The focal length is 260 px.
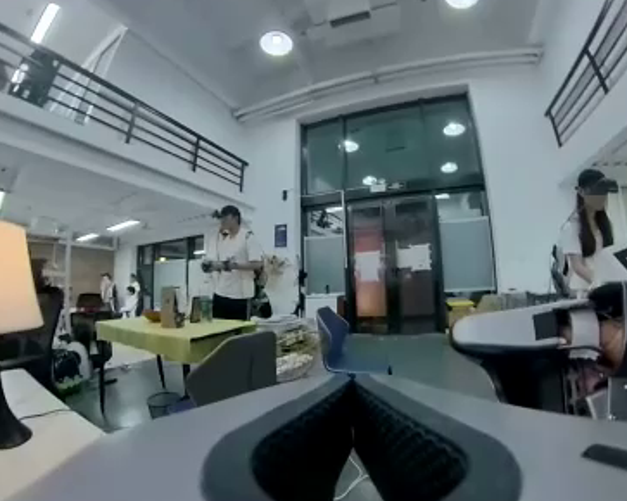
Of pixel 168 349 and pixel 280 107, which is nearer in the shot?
pixel 168 349

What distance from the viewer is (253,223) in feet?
17.792

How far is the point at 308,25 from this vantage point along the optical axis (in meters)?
4.024

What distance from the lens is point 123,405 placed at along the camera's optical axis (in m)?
1.816

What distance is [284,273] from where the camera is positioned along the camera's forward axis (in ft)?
15.722

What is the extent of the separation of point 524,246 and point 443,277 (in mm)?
1432

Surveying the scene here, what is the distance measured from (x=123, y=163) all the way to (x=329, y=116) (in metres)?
3.942

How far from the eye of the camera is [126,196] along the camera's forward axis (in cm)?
405.8

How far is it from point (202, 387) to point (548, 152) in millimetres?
5282

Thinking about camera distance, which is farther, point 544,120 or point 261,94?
point 261,94

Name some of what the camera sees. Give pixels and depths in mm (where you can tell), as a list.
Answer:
- yellow-green table (168, 332): 1486 mm
- grey chair (230, 367): 963 mm
- person (230, 263)

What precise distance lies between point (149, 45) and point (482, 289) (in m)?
6.894

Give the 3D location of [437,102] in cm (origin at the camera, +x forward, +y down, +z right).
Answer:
(433.1, -291.8, 236.3)

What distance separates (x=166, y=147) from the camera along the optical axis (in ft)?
12.733

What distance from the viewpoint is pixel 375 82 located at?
4.400m

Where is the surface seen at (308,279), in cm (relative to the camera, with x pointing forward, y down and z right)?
(509.1, 55.7, -10.6)

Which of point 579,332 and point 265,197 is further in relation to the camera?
point 265,197

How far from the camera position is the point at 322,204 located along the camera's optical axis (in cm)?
513.2
